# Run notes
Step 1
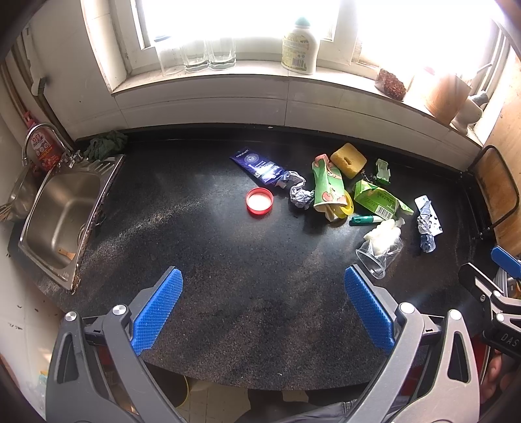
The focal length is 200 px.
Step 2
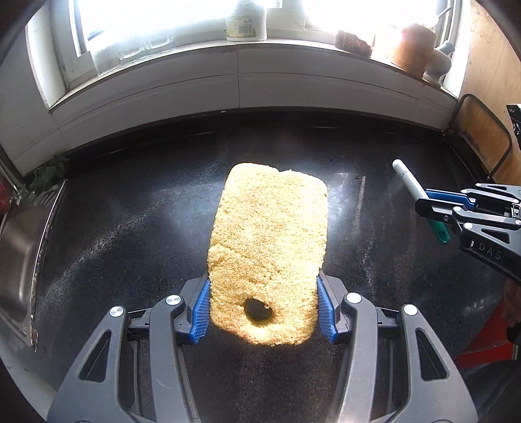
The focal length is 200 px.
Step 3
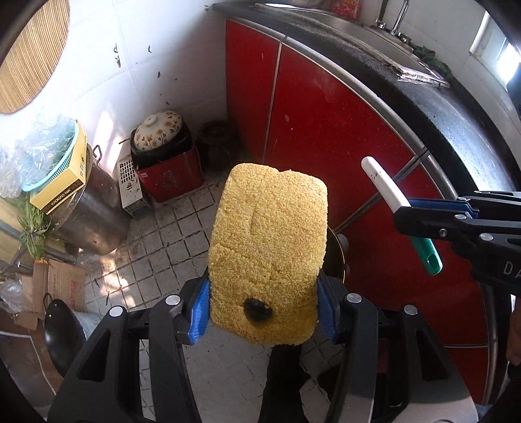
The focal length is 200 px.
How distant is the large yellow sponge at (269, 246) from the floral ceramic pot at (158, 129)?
30.2 inches

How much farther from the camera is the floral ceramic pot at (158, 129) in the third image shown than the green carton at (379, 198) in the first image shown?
11.8 inches

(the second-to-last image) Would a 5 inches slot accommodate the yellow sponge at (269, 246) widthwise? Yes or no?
yes

